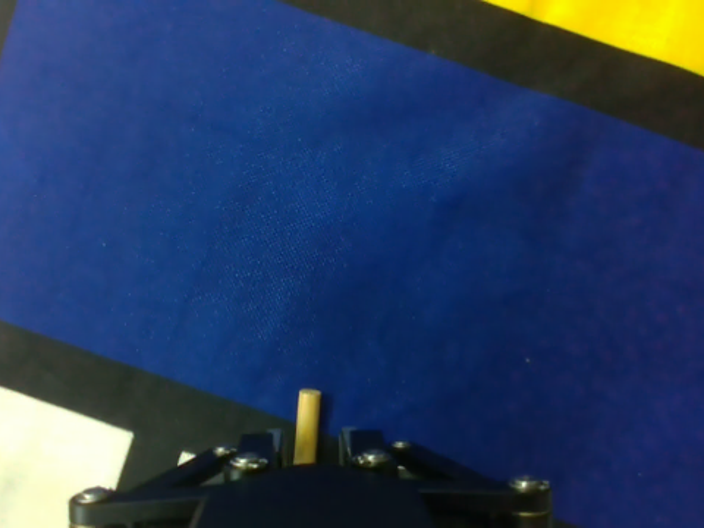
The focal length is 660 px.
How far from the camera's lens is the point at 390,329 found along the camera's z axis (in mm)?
270

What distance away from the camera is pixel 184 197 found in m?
0.265

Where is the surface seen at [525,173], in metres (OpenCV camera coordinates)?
(0.069, -0.036, 0.268)

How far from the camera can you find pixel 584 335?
0.894 ft

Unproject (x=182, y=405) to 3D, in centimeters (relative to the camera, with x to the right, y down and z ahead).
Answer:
(-7.0, 5.8, 27.0)

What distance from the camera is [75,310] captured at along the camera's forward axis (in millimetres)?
267

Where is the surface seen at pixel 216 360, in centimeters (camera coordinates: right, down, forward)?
(-5.6, 3.9, 26.9)

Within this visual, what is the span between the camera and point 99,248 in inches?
10.44

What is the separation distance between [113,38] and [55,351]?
0.128 m

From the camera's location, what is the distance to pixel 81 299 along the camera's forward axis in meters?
0.266

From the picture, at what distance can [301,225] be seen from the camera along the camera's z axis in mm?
267

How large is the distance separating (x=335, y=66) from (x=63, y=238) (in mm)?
130

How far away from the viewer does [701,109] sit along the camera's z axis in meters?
0.268

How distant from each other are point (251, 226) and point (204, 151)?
0.116 feet

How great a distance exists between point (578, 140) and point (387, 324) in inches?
4.15

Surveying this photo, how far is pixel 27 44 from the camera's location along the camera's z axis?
25.9cm

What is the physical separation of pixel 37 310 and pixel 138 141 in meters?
0.080

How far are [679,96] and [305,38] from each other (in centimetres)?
14.9
